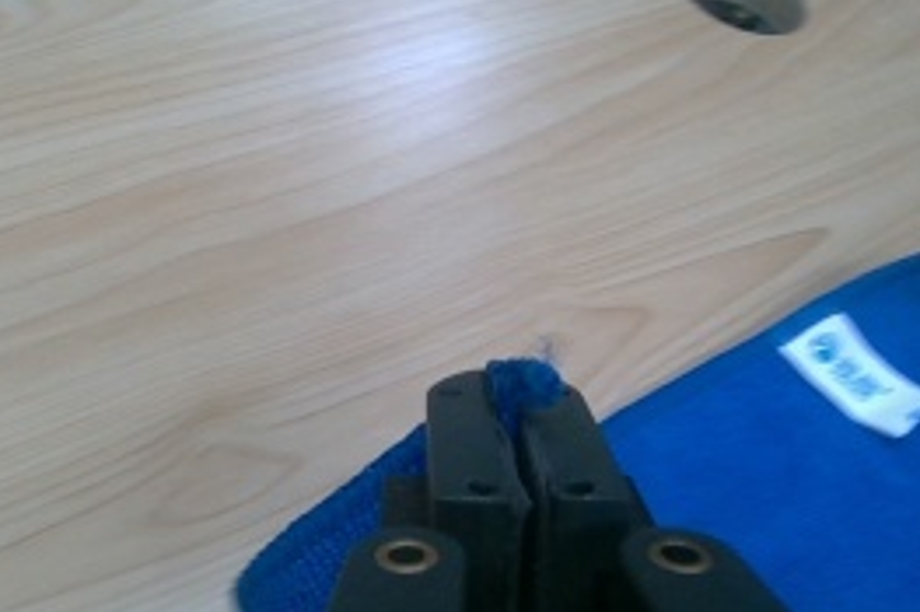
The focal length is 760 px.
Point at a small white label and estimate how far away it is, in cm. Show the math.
Pixel: (879, 400)
Edge pixels: (806, 330), (914, 424)
Size in pixels = √((914 - 806)² + (424 - 330)²) = 143 px
Real size ≈ 3.4 cm
Depth = focal length × real size / size in pixels = 760 × 3.4 / 143 = 18.1 cm
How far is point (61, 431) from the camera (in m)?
0.162
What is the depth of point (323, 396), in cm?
17.4
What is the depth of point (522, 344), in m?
0.189
